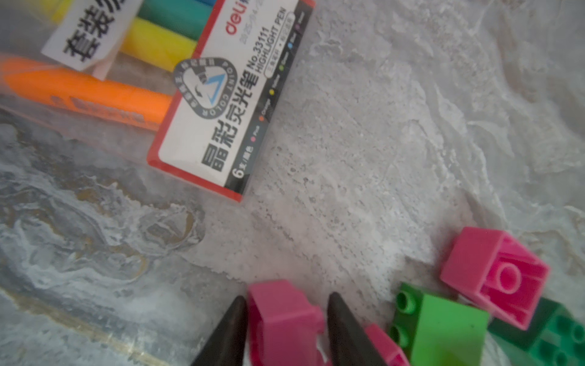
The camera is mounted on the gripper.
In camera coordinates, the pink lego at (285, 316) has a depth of 3 in.
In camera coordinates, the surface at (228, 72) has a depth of 3 in.
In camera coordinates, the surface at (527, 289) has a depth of 4 in.
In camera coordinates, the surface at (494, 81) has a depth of 5 in.
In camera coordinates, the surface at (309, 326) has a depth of 3 in.
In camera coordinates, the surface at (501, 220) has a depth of 5 in.
